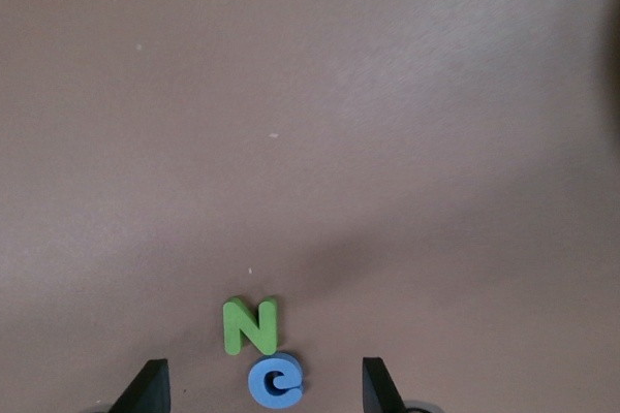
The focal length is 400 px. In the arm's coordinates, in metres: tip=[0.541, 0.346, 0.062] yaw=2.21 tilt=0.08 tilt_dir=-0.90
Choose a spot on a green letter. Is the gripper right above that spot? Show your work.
Green letter: pixel (240, 322)
Spot straight below the gripper: (280, 319)
Offset right in the picture ~ -0.023 m
Offset up in the picture ~ -0.002 m
Picture right, in the arm's axes = (cos(yaw), sin(yaw)) = (cos(2.21), sin(2.21)) = (-0.597, 0.803)
Picture up, in the arm's axes = (-sin(yaw), cos(yaw)) = (-0.803, -0.597)
Move = offset right * picture right + offset up * picture up = -0.023 * (-0.597, 0.803) + (-0.002) * (-0.803, -0.597) = (0.015, -0.017) m
Target = tip + move = (0.541, 0.346) + (0.015, -0.017) = (0.556, 0.329) m
Length of the move = sqrt(0.015**2 + (-0.017)**2) = 0.023 m
Lined up (within 0.02 m)? 0.023 >= 0.02, so no
